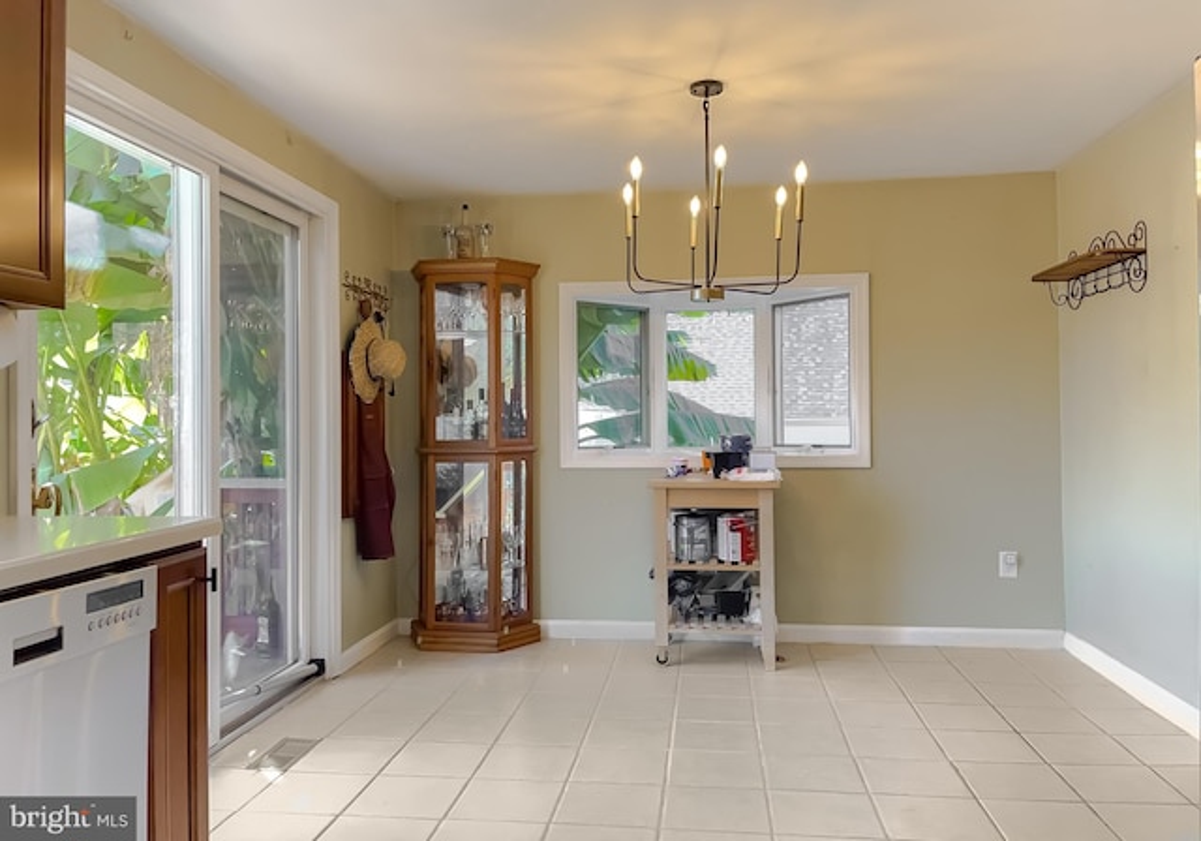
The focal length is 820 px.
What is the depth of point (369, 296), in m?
3.99
